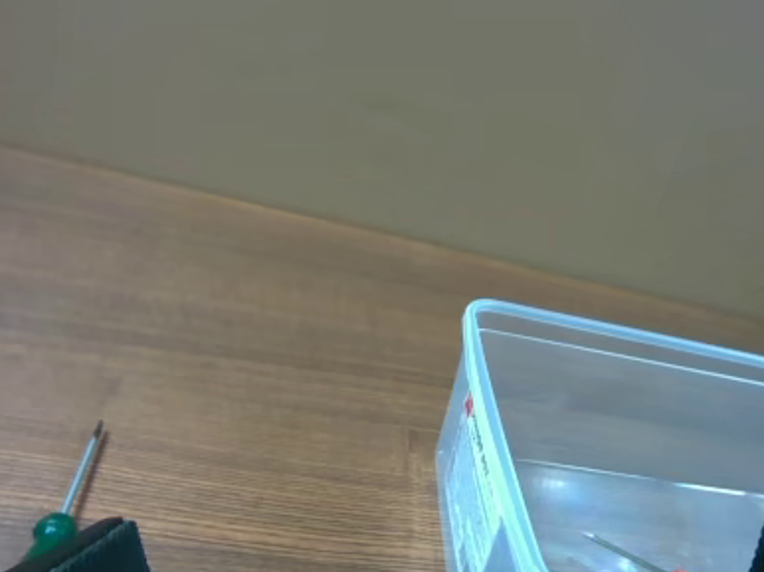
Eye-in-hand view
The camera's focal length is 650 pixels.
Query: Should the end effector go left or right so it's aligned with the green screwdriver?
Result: Left for the green screwdriver.
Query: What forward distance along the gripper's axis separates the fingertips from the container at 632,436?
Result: Around 24.9 centimetres forward.
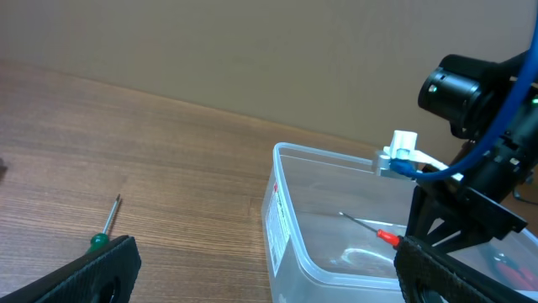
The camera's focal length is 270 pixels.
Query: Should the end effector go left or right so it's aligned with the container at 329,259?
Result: Right for the container.
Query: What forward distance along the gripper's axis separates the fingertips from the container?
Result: Around 16.7 centimetres forward.
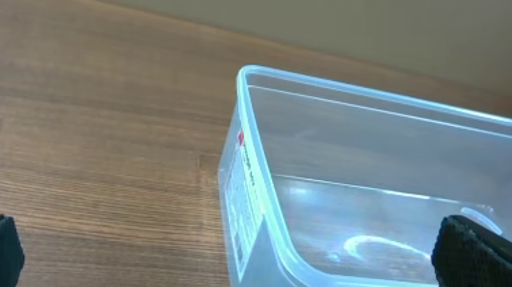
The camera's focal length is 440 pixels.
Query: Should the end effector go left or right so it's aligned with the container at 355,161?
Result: Right for the container.
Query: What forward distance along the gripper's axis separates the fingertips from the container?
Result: Around 24.9 centimetres forward.
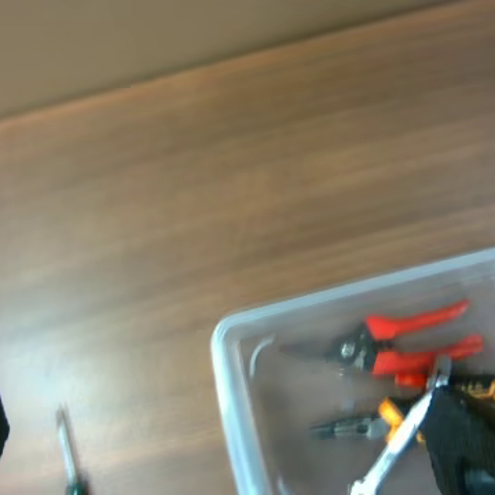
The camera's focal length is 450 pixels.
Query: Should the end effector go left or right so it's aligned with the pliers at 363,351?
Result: Right for the pliers at 363,351.
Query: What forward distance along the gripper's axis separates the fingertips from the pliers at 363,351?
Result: Around 23.9 centimetres forward.
